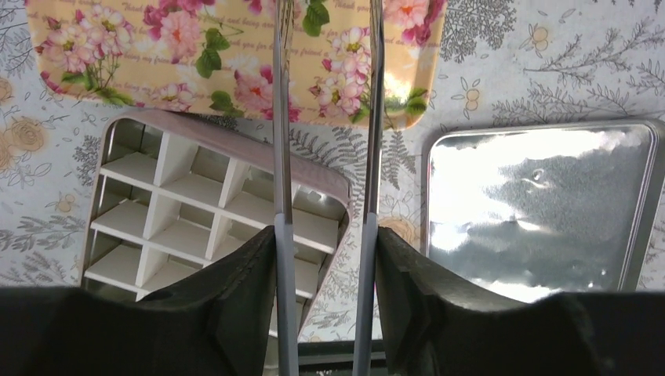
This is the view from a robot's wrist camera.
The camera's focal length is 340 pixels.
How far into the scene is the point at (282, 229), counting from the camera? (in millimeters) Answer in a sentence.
The estimated depth of the point at (282, 229) from the camera is 128 millimeters.
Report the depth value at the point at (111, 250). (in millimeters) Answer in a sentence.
The z-distance from the camera to the point at (111, 250) is 295 millimeters.
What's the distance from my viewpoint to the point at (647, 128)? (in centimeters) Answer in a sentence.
The distance from the camera to the point at (647, 128) is 26.2 centimeters.
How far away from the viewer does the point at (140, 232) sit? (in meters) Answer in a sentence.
The point at (140, 232) has a depth from the camera of 0.260 meters.
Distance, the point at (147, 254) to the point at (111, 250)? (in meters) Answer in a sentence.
The point at (147, 254) and the point at (111, 250) are 0.064 meters apart.
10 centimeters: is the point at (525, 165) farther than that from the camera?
yes
